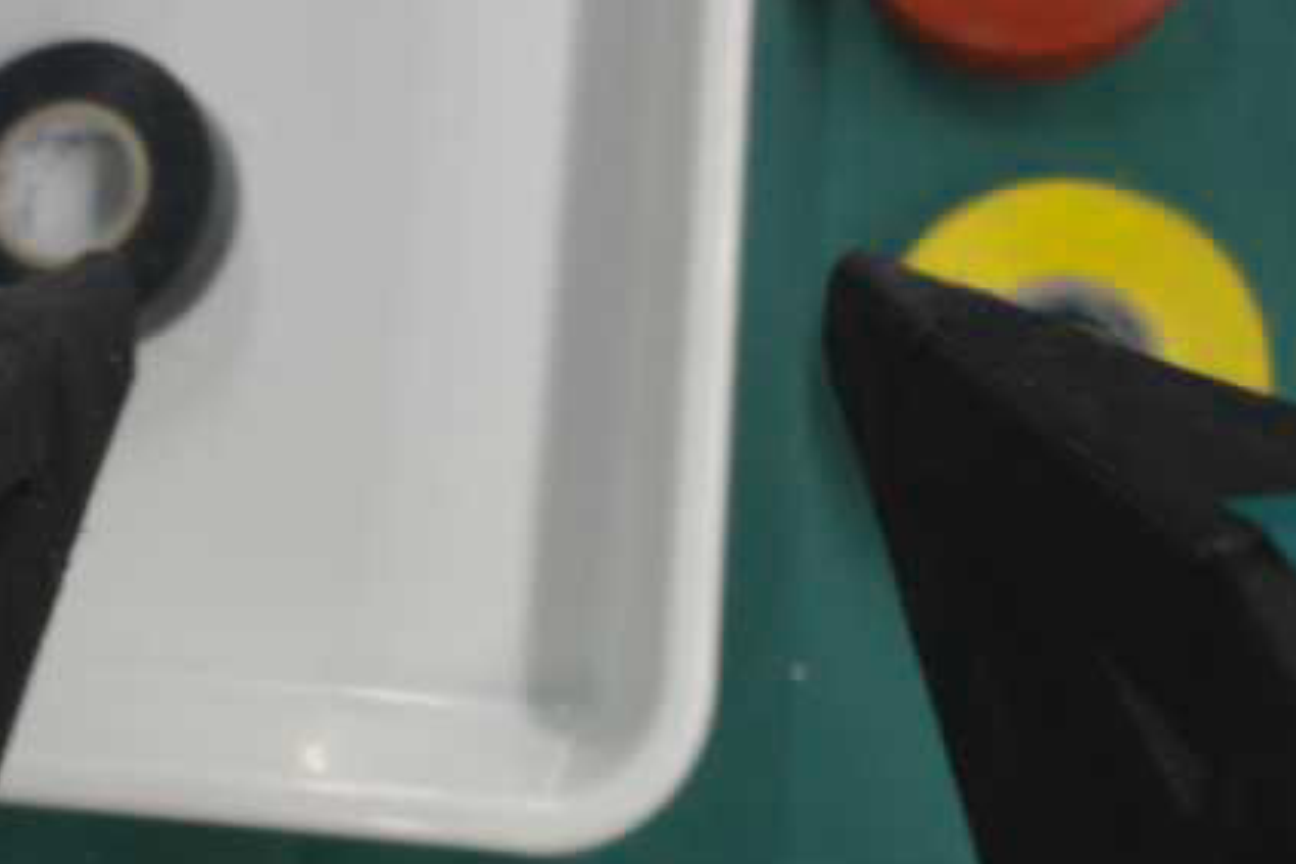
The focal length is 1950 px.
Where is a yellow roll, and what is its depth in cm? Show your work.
Pixel: (1034, 240)
Opposite edges: (961, 208), (1263, 319)
Size in the image = √((1263 − 961)² + (319 − 208)²) = 322 px
Real size ≈ 6.1 cm
Distance from the camera = focal length × real size / size in the image = 1950 × 6.1 / 322 = 36.9 cm
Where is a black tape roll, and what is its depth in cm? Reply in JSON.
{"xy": [65, 93], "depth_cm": 42.4}
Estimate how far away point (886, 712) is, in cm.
38.5
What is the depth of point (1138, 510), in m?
0.10
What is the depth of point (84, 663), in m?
0.41
